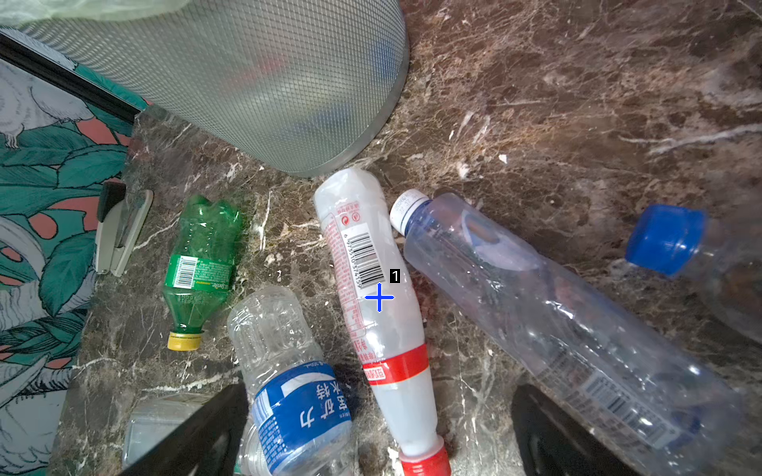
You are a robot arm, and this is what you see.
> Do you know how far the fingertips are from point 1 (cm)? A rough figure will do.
Roughly 8 cm.
